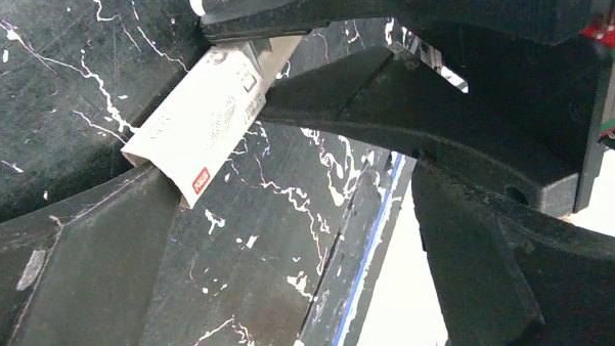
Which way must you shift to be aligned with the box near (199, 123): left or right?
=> left
